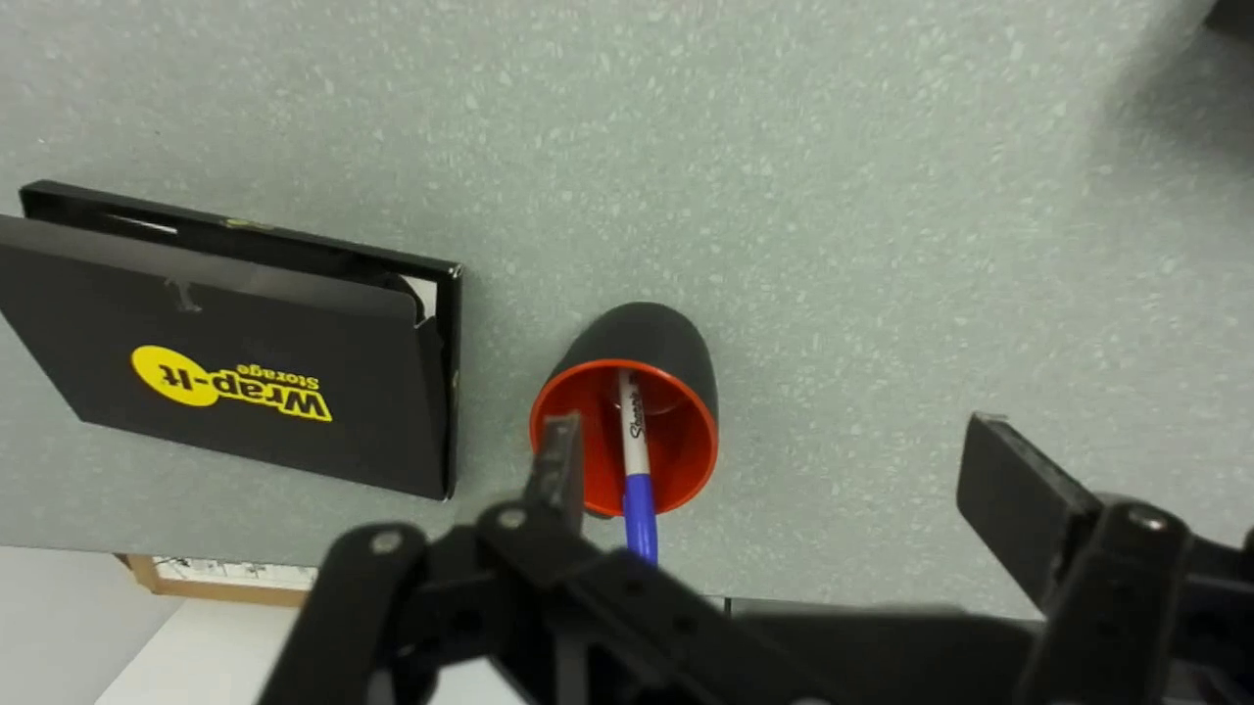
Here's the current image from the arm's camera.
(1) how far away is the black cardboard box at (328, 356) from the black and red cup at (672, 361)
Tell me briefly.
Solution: About 185 millimetres apart.
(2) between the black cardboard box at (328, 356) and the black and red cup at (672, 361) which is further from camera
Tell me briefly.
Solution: Farther: the black cardboard box
